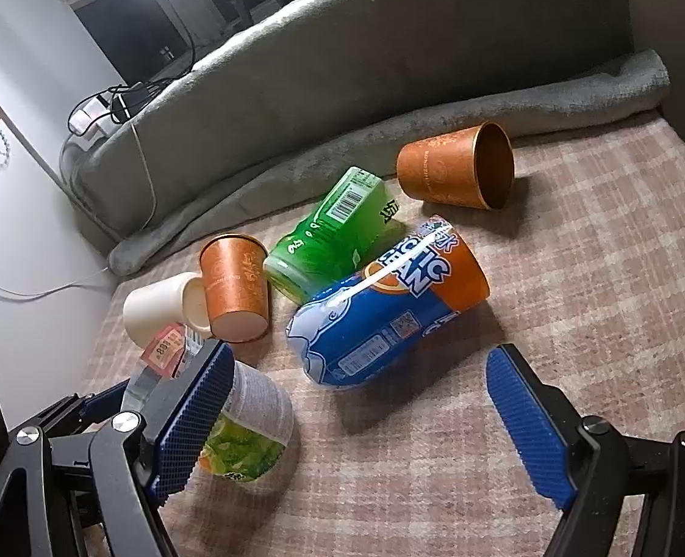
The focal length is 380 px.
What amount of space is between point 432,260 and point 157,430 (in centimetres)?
17.7

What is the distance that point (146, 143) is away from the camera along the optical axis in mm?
452

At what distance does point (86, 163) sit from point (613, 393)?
716 millimetres

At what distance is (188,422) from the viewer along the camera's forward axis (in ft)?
0.284

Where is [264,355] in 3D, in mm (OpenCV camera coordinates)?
(-69, 68, 324)

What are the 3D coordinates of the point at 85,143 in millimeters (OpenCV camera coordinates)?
(-525, -257, 596)

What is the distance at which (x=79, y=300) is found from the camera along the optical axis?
0.574m

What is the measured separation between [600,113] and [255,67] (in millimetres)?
355

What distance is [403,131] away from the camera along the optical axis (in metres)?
0.352

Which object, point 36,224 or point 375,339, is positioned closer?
point 375,339

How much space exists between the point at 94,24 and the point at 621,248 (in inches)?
43.88

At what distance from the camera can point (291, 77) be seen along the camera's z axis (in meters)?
0.358

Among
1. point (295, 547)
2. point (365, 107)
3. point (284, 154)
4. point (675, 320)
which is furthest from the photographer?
point (284, 154)

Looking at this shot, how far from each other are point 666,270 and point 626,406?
0.098 meters

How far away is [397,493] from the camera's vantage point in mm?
198

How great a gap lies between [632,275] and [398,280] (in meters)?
0.161

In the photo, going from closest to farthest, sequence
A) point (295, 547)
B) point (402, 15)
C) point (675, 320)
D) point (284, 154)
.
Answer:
point (675, 320), point (295, 547), point (402, 15), point (284, 154)

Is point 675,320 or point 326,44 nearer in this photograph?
point 675,320

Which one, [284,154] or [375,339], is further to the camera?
[284,154]

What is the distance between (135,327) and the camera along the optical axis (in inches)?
14.10

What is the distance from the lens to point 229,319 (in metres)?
0.314

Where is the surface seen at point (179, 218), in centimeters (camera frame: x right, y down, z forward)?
(-24.4, -8.5, 51.8)

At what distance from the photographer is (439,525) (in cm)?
17.4
